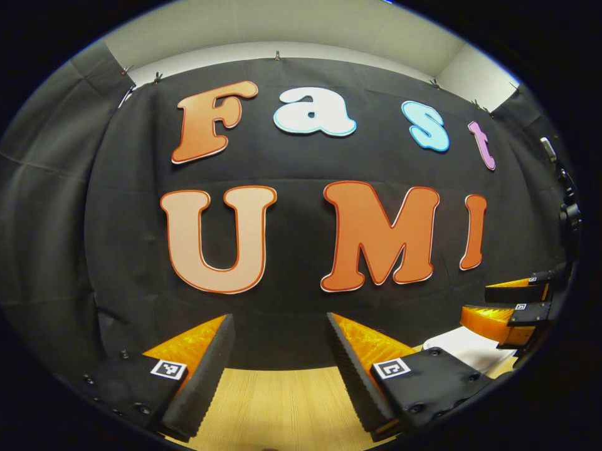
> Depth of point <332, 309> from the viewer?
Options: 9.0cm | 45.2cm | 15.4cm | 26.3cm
45.2cm
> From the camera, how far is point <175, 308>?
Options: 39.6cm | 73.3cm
39.6cm
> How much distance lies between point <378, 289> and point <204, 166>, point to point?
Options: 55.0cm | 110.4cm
55.0cm
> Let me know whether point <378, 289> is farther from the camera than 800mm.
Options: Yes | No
No
